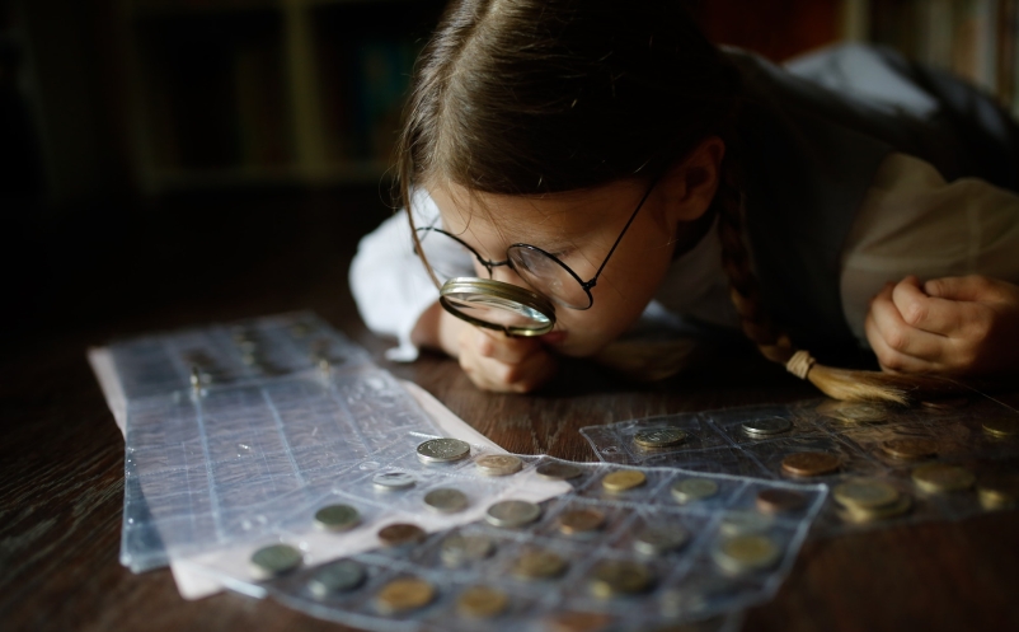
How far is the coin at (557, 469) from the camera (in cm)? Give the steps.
Endpoints: (536, 465), (580, 475)
Real size ≈ 3.3 cm
Size in pixels = √((580 − 536)² + (475 − 465)²) = 45 px
Focal length ≈ 850 px
Distance = focal length × real size ÷ size in pixels = 850 × 3.3 ÷ 45 = 62.3 cm
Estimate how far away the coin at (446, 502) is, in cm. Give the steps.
Endpoints: (423, 500), (468, 500)
Real size ≈ 3.0 cm
Size in pixels = 468 − 423 = 45 px
Distance = focal length × real size ÷ size in pixels = 850 × 3.0 ÷ 45 = 56.7 cm
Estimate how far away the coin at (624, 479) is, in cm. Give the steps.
Endpoints: (603, 485), (645, 474)
Real size ≈ 3.0 cm
Size in pixels = √((645 − 603)² + (485 − 474)²) = 43 px
Distance = focal length × real size ÷ size in pixels = 850 × 3.0 ÷ 43 = 59.3 cm
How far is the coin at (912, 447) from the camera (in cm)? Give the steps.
Endpoints: (881, 447), (936, 447)
Real size ≈ 3.9 cm
Size in pixels = 936 − 881 = 55 px
Distance = focal length × real size ÷ size in pixels = 850 × 3.9 ÷ 55 = 60.3 cm
